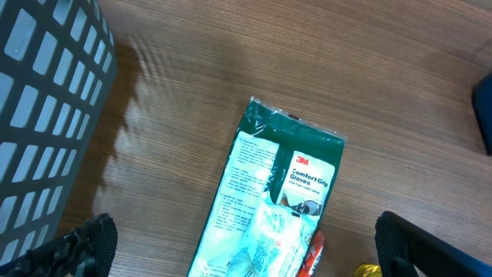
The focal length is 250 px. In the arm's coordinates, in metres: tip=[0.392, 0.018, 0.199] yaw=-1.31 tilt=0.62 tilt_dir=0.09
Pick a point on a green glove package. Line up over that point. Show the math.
Green glove package: pixel (282, 164)
Going straight down, the gripper lands at: (224, 193)
Gap right in the image ≈ 0.069 m
Gap up in the image ≈ 0.034 m
Image right, in the arm's axes = (cos(yaw), sin(yaw)) = (cos(-1.31), sin(-1.31)) = (0.258, -0.966)
Image up, in the arm's axes = (-sin(yaw), cos(yaw)) = (0.966, 0.258)
Move = gap right · image right + gap up · image up = 0.069 · (0.258, -0.966) + 0.034 · (0.966, 0.258) = (0.051, -0.058) m
Goal = tip + move = (0.392, 0.018) + (0.051, -0.058) = (0.443, -0.040) m
Length of the move = √(0.051² + (-0.058)²) = 0.077 m
Lined up to begin with (within 0.02 m)? 0.077 ≥ 0.02, so no
